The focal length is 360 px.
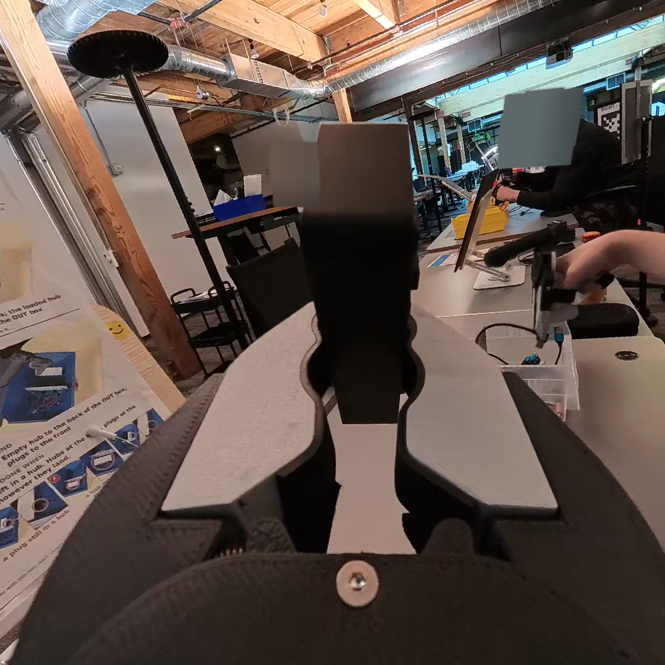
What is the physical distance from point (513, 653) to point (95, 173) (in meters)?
3.323

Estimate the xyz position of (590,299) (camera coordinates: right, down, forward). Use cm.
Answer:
(64.2, -7.9, 82.6)

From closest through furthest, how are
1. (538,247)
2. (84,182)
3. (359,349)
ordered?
(359,349) < (538,247) < (84,182)

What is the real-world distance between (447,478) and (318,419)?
3.0 cm

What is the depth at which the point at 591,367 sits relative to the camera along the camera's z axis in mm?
583

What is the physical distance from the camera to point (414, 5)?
16.058 ft

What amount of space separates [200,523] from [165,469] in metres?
0.015

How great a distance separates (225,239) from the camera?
2.653m

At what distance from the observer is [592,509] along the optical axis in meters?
0.058

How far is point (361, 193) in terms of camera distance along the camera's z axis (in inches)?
3.03

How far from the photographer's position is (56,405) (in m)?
0.391

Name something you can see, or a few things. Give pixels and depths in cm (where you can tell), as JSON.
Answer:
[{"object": "tablet stand", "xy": [497, 274]}, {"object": "clear plastic bin", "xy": [548, 377]}, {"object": "black floor lamp", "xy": [162, 163]}, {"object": "black hub", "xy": [358, 256], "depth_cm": 8.0}, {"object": "person", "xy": [590, 181], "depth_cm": 170.1}, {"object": "white table", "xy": [637, 437], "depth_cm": 42.6}]

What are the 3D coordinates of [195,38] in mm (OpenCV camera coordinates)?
(-1542, -3383, 4362)

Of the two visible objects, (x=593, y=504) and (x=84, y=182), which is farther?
(x=84, y=182)

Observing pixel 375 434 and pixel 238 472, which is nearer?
pixel 238 472

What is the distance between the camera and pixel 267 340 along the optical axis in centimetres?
10.8

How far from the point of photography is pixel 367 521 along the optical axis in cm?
44.5

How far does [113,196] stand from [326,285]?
128.85 inches
